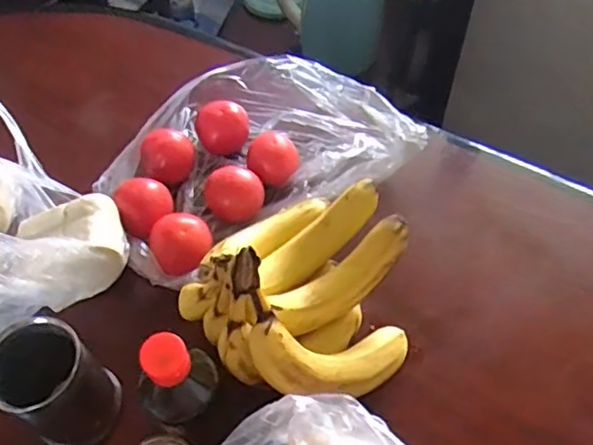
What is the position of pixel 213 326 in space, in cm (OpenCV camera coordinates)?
(-6.6, 8.3, 47.1)

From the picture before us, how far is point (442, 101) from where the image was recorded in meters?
1.146

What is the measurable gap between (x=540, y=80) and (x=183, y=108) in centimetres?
80.5

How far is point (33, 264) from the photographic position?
19.74 inches

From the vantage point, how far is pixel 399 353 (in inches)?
20.25

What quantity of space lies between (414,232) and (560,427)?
0.225 meters

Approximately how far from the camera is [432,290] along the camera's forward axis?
1.905ft

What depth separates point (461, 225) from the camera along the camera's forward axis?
0.630 m

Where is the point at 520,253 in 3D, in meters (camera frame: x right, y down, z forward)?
(0.223, 0.030, 0.601)

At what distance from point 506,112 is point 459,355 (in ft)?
2.722

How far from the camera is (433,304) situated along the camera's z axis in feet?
1.872

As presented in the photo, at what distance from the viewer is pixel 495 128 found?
125.1 cm

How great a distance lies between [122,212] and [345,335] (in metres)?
0.247

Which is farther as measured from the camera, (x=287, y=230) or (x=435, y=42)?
(x=435, y=42)

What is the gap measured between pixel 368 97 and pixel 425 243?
0.568ft

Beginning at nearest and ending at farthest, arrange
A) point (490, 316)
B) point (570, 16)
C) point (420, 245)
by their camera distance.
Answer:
point (490, 316)
point (420, 245)
point (570, 16)

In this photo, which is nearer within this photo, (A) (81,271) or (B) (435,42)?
(A) (81,271)

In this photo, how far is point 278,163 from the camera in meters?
0.626

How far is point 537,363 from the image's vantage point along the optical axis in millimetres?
532

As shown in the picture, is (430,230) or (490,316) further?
(430,230)

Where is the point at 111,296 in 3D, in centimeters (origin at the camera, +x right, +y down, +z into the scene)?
(-18.0, 7.2, 57.3)

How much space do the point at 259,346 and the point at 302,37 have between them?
86.9 cm

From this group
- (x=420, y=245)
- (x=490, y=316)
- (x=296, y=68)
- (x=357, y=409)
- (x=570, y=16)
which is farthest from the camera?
(x=570, y=16)
